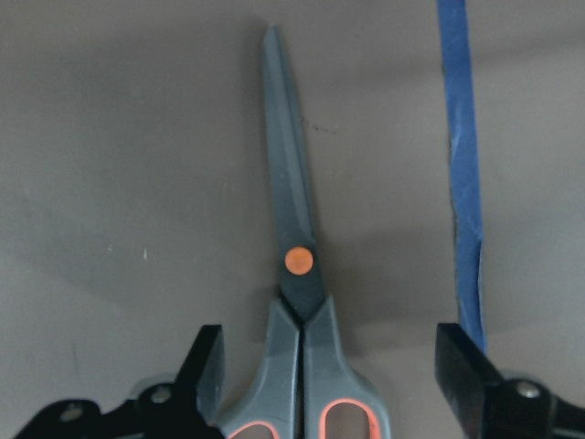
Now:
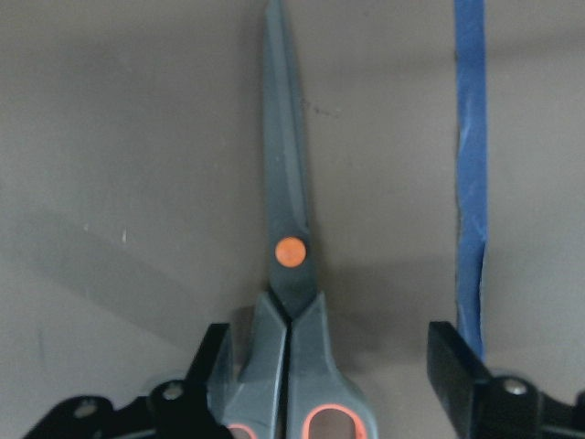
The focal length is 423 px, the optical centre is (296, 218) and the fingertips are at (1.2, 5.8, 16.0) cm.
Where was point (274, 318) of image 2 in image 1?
[287, 322]
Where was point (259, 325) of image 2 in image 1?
[273, 328]
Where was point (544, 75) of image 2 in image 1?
[528, 81]
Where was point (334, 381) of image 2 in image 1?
[346, 377]
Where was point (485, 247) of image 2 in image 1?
[481, 245]
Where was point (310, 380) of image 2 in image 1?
[323, 378]
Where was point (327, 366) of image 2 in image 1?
[338, 364]
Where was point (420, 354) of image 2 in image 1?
[426, 347]
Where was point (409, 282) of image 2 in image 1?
[411, 280]
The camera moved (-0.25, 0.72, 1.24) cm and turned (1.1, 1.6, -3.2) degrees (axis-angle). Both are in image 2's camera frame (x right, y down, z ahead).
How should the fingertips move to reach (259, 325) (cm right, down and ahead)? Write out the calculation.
Same point in image 1: (273, 328)
Lens distortion: small
Corrected for the turn = (273, 328) rotated by (-1.1, -1.6, 3.2) degrees = (255, 335)
Shift in y = 335 − 325 = 10 px
Pixels from centre = 335 − 218 = 117 px
Depth = (focal length × move down − pixels from centre × move ahead) ÷ shift = (423 × 0.72 − 117 × 1.24) ÷ 10 = (304.56 − 145.08) ÷ 10 = 159.48 ÷ 10 = 15.9 cm
Right of the camera = (x − centre x) × depth ÷ focal length = (259 − 296) × 15.9 ÷ 423 = -1.4 cm
Down from the camera = (y − centre y) × depth ÷ focal length = (325 − 218) × 15.9 ÷ 423 = 4.0 cm
From the fingertips = (right, down, depth) − fingertips = (-1.4, 4.0, 15.9) − (1.2, 5.8, 16.0) = (-2.6, -1.8, -0.1) cm
Is that point where the fingertips would close? no
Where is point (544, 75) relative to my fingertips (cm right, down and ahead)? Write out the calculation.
Same point in image 1: (528, 81)
Lens distortion: small
Corrected for the turn = (528, 81) rotated by (-1.1, -1.6, 3.2) degrees = (518, 104)
Shift in y = 104 − 75 = 29 px
Pixels from centre = 104 − 218 = -114 px
Depth = (focal length × move down − pixels from centre × move ahead) ÷ shift = (423 × 0.72 − (-114) × 1.24) ÷ 29 = (304.56 − (-141.36)) ÷ 29 = 445.92 ÷ 29 = 15.4 cm
Right of the camera = (x − centre x) × depth ÷ focal length = (544 − 296) × 15.4 ÷ 423 = 9.0 cm
Down from the camera = (y − centre y) × depth ÷ focal length = (75 − 218) × 15.4 ÷ 423 = -5.2 cm
From the fingertips = (right, down, depth) − fingertips = (9.0, -5.2, 15.4) − (1.2, 5.8, 16.0) = (7.8, -11.0, -0.6) cm
Is that point where the fingertips would close? no
